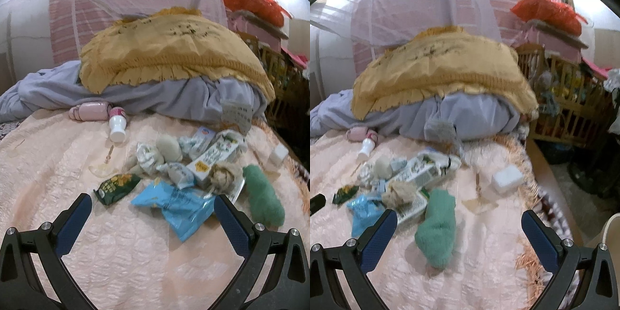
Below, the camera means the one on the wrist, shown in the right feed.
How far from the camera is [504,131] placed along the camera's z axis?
41.7cm

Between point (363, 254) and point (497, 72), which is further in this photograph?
point (497, 72)

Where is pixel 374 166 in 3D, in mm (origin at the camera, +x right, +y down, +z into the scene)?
(-234, 25, 328)

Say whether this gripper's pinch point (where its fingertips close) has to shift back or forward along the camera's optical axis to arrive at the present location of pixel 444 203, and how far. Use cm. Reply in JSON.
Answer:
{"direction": "forward", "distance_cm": 10.2}

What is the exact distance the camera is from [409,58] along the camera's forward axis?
15.83 inches

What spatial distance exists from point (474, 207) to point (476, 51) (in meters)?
0.444

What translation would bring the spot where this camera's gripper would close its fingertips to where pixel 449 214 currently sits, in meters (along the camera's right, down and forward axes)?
(-0.017, 0.042, 0.089)

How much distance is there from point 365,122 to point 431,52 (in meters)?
0.354

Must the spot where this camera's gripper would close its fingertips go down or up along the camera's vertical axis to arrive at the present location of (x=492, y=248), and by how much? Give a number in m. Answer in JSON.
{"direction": "down", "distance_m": 0.092}

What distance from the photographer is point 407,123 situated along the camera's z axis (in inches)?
16.84

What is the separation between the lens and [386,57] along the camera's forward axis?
44.7cm

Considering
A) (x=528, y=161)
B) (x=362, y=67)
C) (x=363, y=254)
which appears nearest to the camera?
(x=363, y=254)

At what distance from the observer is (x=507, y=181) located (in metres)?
0.265

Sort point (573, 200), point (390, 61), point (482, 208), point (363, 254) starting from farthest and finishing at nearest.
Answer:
point (573, 200), point (390, 61), point (482, 208), point (363, 254)

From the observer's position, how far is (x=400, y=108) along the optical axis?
0.411m

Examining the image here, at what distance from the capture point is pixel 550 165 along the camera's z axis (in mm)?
1059

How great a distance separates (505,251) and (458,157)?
214mm

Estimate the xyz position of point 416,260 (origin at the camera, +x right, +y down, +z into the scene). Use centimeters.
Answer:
(-7.5, 16.3, 17.7)

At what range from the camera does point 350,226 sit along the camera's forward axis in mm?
217

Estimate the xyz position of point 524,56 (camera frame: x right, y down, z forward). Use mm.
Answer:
(483, -804, 924)

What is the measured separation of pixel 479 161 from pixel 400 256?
0.882ft

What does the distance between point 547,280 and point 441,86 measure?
50.0 cm

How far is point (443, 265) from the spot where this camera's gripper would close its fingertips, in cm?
10.4

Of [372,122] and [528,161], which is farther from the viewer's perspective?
[372,122]

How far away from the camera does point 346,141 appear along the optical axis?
49.8 centimetres

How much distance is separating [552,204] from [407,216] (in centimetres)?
27.2

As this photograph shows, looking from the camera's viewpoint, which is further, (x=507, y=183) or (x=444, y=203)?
(x=507, y=183)
